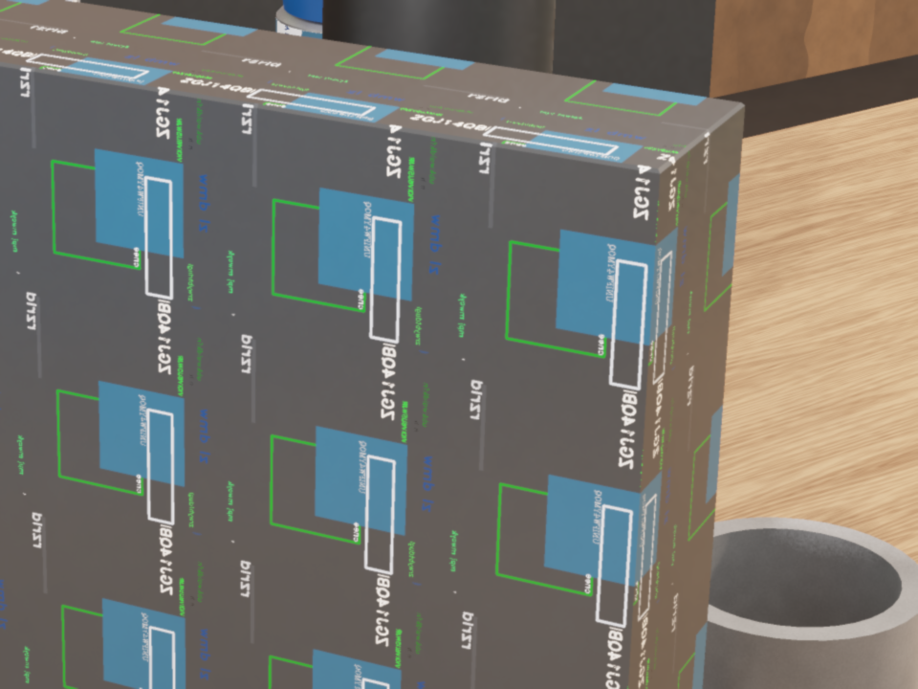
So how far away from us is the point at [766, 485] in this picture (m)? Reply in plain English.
Seen from the camera, the point at [766, 485] lies at a depth of 1.133 m.
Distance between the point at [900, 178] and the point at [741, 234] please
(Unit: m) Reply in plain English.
A straight line from the point at [900, 178] to the point at [741, 234] would be 0.141 m long.
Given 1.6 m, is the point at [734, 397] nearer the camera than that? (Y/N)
Y
